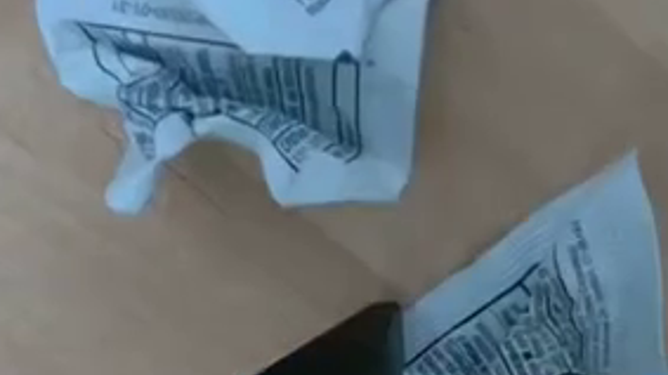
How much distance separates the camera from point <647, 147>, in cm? Point <647, 147> sits about 9.5 centimetres away.
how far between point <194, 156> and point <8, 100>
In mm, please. That's roughly 26 millimetres.
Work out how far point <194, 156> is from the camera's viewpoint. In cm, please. 11.0 centimetres from the camera.
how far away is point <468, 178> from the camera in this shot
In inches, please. That's 4.0 inches.
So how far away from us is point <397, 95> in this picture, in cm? Maybe 9.8 centimetres.
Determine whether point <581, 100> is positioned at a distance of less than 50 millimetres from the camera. Nope
